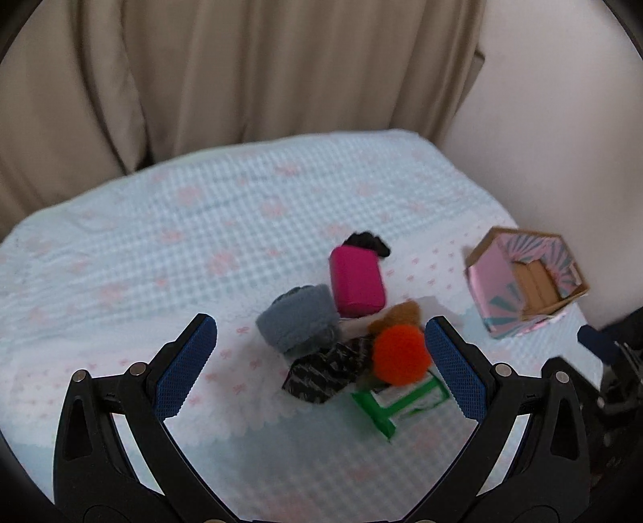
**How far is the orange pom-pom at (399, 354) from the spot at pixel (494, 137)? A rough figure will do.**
about 85 centimeters

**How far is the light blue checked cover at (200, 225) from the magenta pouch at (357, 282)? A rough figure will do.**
about 27 centimeters

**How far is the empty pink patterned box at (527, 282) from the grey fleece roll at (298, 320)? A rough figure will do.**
about 52 centimeters

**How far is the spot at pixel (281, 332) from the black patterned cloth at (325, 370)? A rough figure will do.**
about 6 centimeters

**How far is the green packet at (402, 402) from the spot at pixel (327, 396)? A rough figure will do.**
about 8 centimeters

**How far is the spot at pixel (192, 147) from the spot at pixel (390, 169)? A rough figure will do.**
about 51 centimeters

